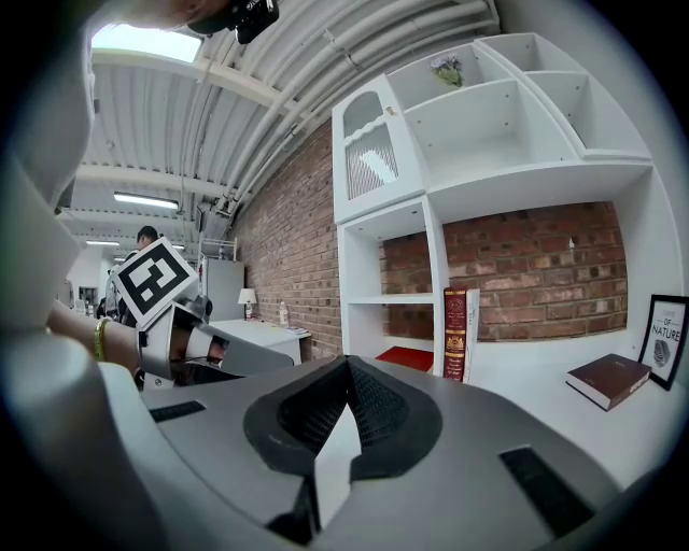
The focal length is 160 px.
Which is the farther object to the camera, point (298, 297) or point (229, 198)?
point (229, 198)

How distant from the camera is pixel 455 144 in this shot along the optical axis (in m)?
0.468

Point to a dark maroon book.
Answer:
[609, 378]

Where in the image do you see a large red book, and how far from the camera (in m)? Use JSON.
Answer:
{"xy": [407, 356], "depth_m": 0.452}

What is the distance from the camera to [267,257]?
1.647 m

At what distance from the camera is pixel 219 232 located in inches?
131.85

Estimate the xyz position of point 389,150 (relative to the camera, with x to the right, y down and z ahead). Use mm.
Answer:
(121, -368, 401)

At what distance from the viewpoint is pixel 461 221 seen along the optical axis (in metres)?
0.534

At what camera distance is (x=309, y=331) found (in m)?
1.119

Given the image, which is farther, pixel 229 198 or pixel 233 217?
pixel 233 217

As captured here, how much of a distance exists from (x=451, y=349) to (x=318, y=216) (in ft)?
3.535

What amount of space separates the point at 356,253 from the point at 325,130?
1.354m

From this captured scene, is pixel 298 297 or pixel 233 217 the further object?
pixel 233 217

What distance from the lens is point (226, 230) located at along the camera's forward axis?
3.230m

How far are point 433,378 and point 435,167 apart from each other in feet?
2.418

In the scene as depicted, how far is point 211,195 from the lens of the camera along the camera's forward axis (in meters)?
2.233

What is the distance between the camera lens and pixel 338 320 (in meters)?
0.936

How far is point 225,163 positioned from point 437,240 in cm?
299.0

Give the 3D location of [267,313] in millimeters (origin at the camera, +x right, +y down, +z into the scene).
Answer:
(-859, 414, 1609)
